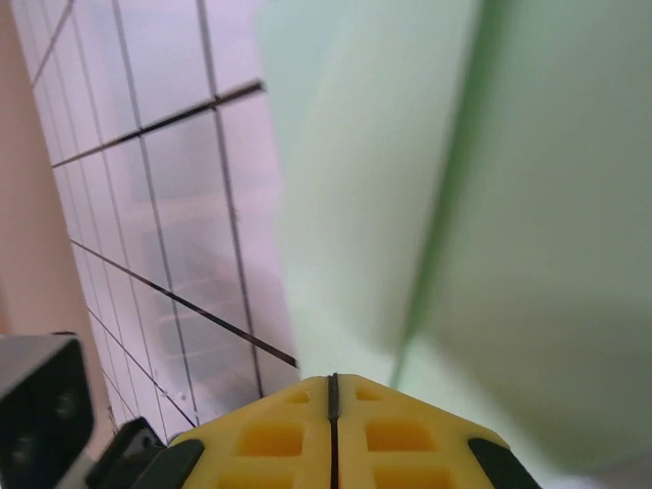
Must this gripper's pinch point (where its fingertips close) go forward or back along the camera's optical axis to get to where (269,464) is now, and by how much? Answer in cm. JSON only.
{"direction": "back", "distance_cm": 3.5}

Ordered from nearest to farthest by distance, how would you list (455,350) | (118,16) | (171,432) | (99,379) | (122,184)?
(455,350) → (118,16) → (122,184) → (171,432) → (99,379)

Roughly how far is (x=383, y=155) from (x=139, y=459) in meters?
0.15

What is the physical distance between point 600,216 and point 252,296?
131 mm

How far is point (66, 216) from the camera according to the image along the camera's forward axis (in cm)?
54.4

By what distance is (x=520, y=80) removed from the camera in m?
0.07

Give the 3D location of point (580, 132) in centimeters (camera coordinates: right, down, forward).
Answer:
(4.2, -1.9, 6.5)

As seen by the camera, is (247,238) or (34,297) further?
(34,297)

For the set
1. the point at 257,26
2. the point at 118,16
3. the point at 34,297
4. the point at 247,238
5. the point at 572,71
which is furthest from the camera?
the point at 34,297

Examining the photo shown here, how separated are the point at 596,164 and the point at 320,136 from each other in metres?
0.07

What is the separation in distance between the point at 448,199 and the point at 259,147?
2.98 inches

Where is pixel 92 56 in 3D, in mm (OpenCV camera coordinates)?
(-160, -132, 273)

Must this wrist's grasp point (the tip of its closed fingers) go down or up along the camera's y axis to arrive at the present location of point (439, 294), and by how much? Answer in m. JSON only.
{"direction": "up", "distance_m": 0.024}

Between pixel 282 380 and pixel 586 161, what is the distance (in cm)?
13.5

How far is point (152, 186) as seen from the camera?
9.27 inches

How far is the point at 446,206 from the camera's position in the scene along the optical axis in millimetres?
88

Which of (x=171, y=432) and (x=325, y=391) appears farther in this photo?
(x=171, y=432)

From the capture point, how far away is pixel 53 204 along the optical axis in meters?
0.57

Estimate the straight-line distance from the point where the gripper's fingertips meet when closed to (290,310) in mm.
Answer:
58

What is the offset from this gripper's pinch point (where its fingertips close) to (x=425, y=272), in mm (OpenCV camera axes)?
(22, -29, 3)

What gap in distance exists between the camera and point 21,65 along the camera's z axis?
528mm

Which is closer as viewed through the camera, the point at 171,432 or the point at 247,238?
the point at 247,238

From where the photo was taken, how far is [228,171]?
0.524ft

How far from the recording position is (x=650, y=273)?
6.2 centimetres

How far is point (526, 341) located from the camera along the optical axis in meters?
0.08

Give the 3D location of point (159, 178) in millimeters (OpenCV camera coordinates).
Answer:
(-92, -39, 223)

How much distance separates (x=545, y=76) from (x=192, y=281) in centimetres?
19.4
